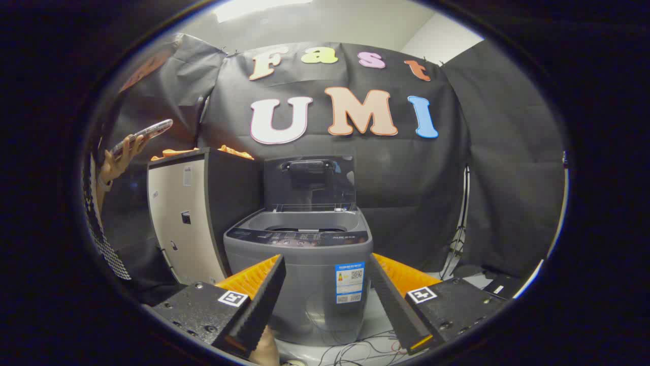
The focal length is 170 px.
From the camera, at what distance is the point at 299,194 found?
0.65 m

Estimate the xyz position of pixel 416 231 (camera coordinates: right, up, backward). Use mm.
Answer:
(439, -240, -727)

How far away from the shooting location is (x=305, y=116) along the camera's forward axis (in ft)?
2.24

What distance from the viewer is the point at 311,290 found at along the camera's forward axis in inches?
10.81

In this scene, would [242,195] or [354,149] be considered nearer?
[242,195]

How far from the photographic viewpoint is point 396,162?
71.0cm

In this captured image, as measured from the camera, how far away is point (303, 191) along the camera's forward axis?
0.65m

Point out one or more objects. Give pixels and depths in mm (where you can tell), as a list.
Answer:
- washer (299, 270): 274 mm
- tall cabinet (195, 213): 314 mm
- clothes (232, 152)
- phone (144, 132)

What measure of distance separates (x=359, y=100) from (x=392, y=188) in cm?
51.4

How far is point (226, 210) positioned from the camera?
379mm

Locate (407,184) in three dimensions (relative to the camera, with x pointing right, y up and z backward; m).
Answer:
(0.366, 0.029, -0.715)

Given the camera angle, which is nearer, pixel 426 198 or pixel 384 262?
pixel 384 262

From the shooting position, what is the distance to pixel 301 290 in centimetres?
27.6

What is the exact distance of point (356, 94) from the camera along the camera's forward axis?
70.1 centimetres

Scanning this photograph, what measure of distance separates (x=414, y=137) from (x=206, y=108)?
1147 mm

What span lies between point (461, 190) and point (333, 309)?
0.93 meters

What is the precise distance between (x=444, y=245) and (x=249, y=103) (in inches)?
54.12

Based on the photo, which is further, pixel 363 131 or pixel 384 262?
pixel 363 131
